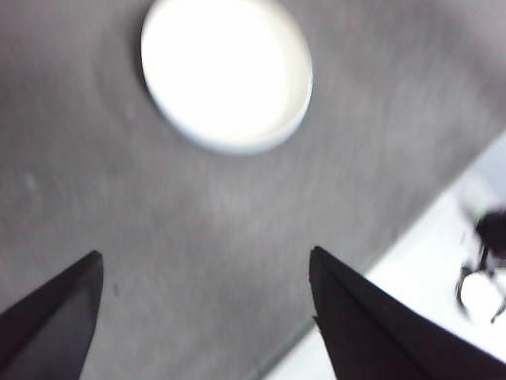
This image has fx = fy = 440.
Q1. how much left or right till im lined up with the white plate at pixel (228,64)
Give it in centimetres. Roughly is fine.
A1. 2 right

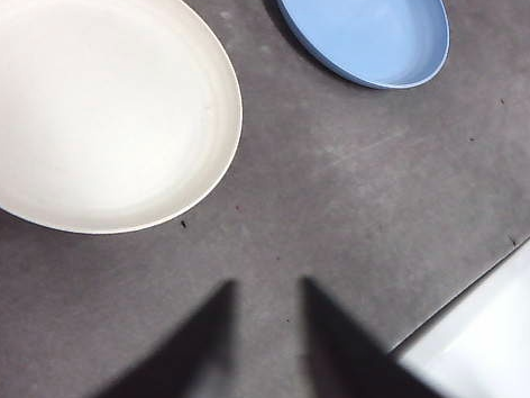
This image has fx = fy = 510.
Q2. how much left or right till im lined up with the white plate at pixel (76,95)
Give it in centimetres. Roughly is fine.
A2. 13 left

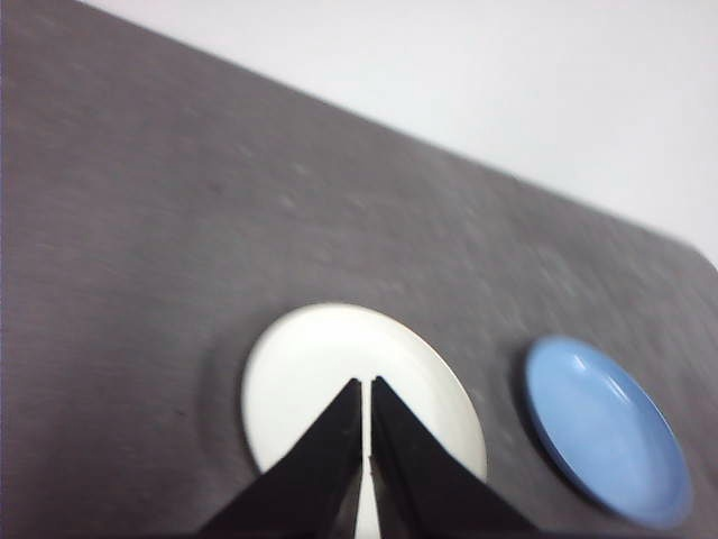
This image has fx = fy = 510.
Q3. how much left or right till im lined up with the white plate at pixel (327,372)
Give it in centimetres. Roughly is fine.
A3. 3 left

